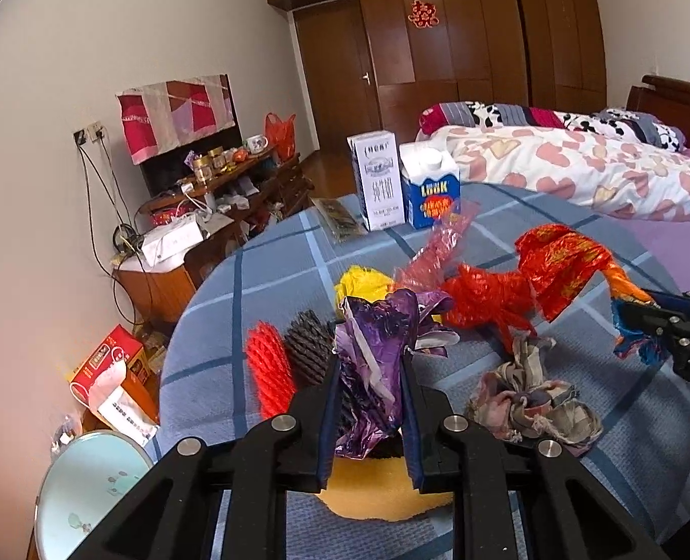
The crumpled purple wrapper @ column 376, row 330 is how far from the camera? Answer: 4.6 inches
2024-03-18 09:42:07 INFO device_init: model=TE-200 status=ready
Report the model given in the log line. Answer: TE-200
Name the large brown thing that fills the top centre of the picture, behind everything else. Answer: A wooden wardrobe
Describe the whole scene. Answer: A black gripper holds a crumpled purple wrapper over a table with a blue checked cloth, where colourful wrappers, a rag and two cartons are scattered. Behind the table is a bedroom with a bed, brown wooden doors and a cluttered cabinet by the wall. A second dark gripper at the right edge holds a colourful wrapper.
Which is further off, the bed @ column 597, row 173 or the cluttered cabinet @ column 227, row 193? Answer: the cluttered cabinet
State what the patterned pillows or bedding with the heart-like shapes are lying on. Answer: The bedding with the heart-like shapes is lying on the bed.
